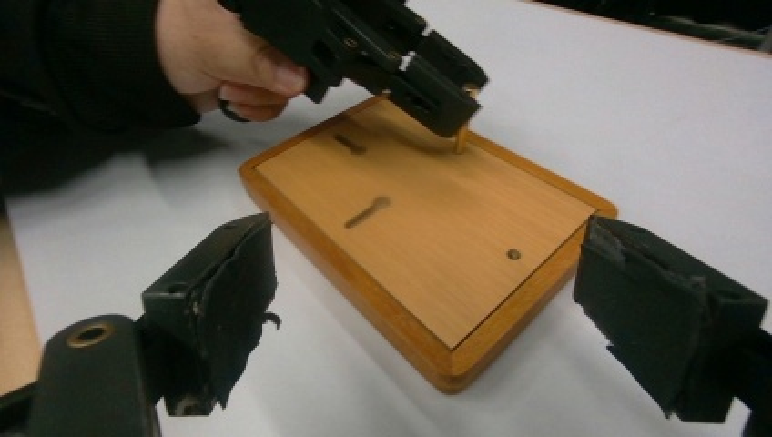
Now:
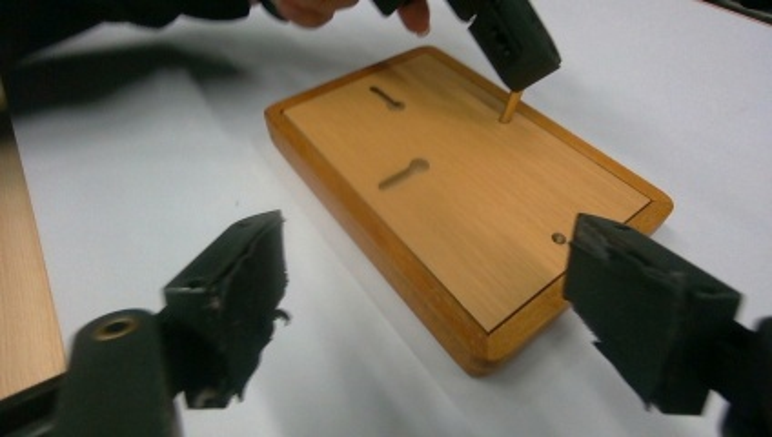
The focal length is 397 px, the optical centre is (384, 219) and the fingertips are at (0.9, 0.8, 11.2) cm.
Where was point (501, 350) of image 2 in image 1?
[465, 365]
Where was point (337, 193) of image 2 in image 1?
[307, 236]
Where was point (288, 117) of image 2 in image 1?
[259, 172]
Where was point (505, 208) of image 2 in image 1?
[463, 232]
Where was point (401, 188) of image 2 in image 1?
[366, 225]
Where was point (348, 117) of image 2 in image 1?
[314, 165]
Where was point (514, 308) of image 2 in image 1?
[475, 324]
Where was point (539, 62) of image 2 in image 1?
[462, 108]
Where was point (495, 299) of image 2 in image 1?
[457, 318]
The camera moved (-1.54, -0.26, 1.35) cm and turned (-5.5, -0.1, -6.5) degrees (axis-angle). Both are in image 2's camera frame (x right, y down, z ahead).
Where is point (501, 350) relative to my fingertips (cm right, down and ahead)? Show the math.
Match in image 1: (465, 365)
Lens distortion: small
With the camera's turn undone = (465, 365) rotated by (5.5, 0.1, 6.5) degrees = (449, 331)
Parallax in x = 449 − 501 = -52 px
Pixels from centre = 449 − 384 = 65 px
Depth = (focal length × move right − pixels from centre × move ahead) ÷ parallax = (397 × (-1.54) − 65 × 1.35) ÷ (-52) = (-611.38 − 87.75) ÷ (-52) = -699.13 ÷ (-52) = 13.4 cm
Right of the camera = (x − centre x) × depth ÷ focal length = (501 − 384) × 13.4 ÷ 397 = 3.9 cm
Down from the camera = (y − centre y) × depth ÷ focal length = (350 − 219) × 13.4 ÷ 397 = 4.4 cm
Offset = (right, down, depth) − fingertips = (3.9, 4.4, 13.4) − (0.9, 0.8, 11.2) = (3.0, 3.6, 2.2) cm
Would the fingertips close on that exact spot? no
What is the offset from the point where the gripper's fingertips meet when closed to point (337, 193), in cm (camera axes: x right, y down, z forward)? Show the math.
Match in image 1: (307, 236)
Lens distortion: small
With the camera's turn undone = (307, 236) rotated by (5.5, 0.1, 6.5) degrees = (308, 189)
Parallax in x = 308 − 337 = -29 px
Pixels from centre = 308 − 384 = -76 px
Depth = (focal length × move right − pixels from centre × move ahead) ÷ parallax = (397 × (-1.54) − (-76) × 1.35) ÷ (-29) = (-611.38 − (-102.6)) ÷ (-29) = -508.78 ÷ (-29) = 17.5 cm
Right of the camera = (x − centre x) × depth ÷ focal length = (337 − 384) × 17.5 ÷ 397 = -2.1 cm
Down from the camera = (y − centre y) × depth ÷ focal length = (193 − 219) × 17.5 ÷ 397 = -1.1 cm
Offset = (right, down, depth) − fingertips = (-2.1, -1.1, 17.5) − (0.9, 0.8, 11.2) = (-3.0, -1.9, 6.3) cm
Would the fingertips close on that exact spot? no
